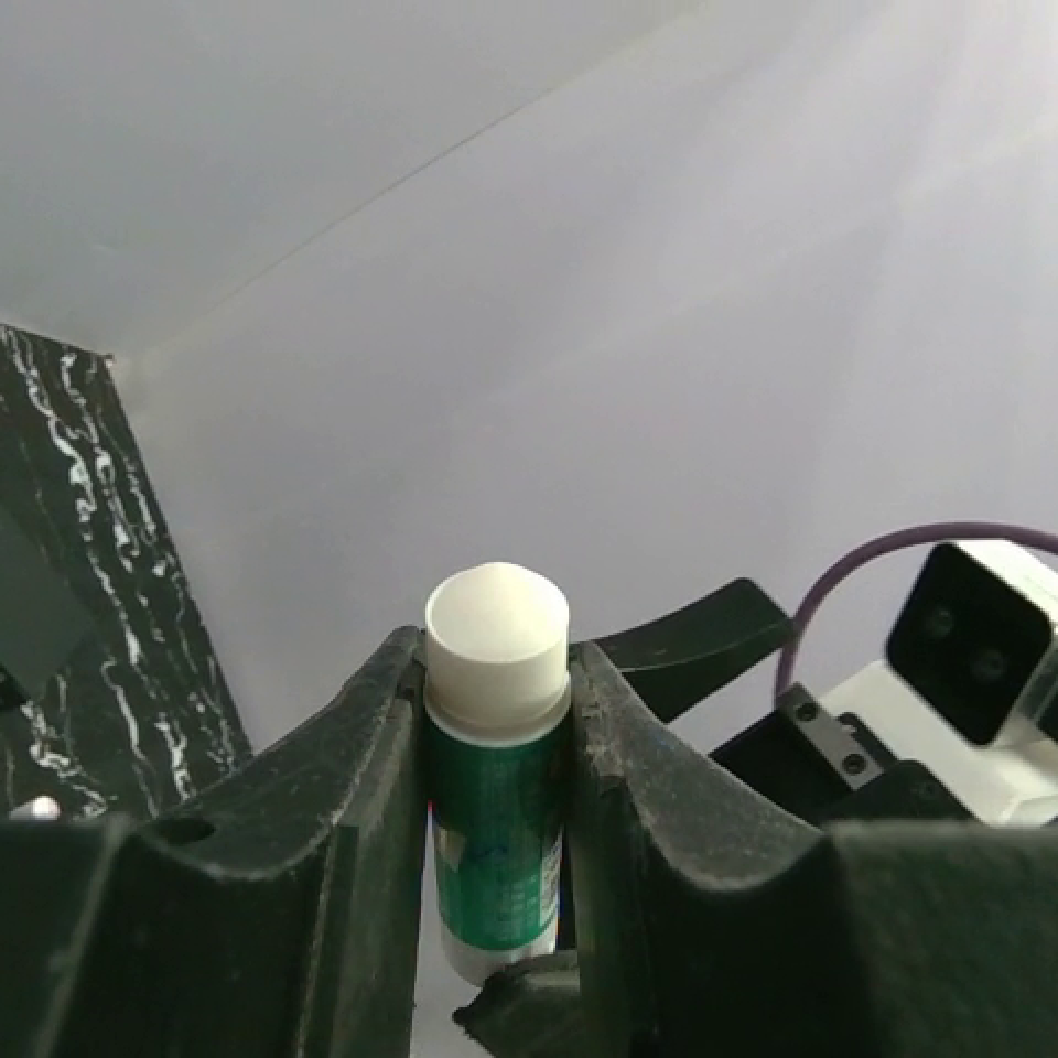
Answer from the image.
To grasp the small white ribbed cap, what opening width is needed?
It's about 1.7 cm across.
